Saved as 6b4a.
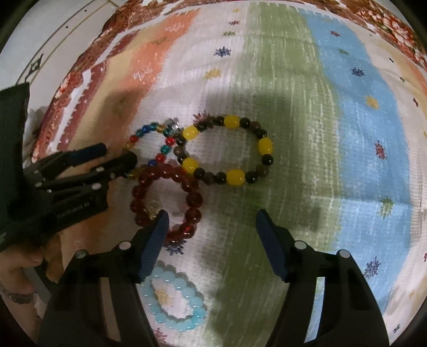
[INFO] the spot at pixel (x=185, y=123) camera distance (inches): 6.1
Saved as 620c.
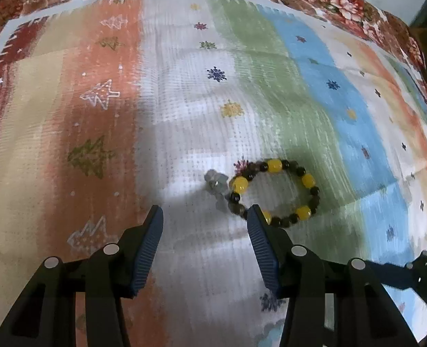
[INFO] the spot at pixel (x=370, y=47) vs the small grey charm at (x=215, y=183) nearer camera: small grey charm at (x=215, y=183)
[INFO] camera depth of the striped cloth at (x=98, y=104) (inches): 6.8
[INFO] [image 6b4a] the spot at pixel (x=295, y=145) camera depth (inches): 4.9
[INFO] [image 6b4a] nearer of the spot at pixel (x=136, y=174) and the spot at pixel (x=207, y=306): spot at pixel (x=207, y=306)
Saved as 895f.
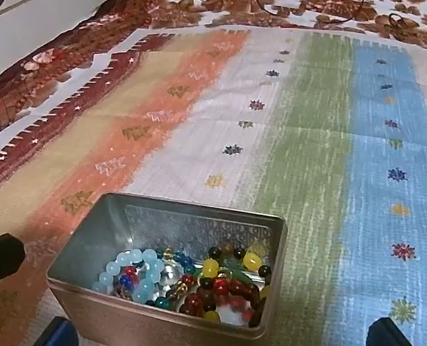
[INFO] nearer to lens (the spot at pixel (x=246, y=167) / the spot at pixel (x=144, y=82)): spot at pixel (x=246, y=167)
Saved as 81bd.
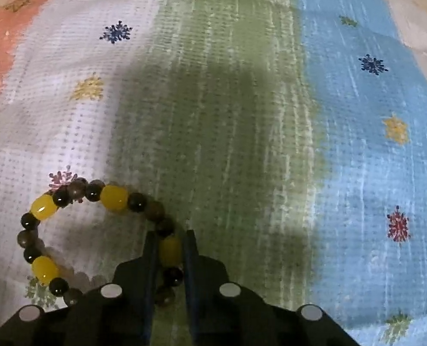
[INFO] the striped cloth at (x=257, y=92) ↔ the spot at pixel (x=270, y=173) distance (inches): 1.9
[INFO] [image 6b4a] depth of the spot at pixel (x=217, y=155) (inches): 5.5
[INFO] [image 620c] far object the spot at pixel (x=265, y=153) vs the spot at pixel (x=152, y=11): spot at pixel (x=152, y=11)
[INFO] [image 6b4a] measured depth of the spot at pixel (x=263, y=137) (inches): 5.0
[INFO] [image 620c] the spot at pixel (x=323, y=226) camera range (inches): 7.0
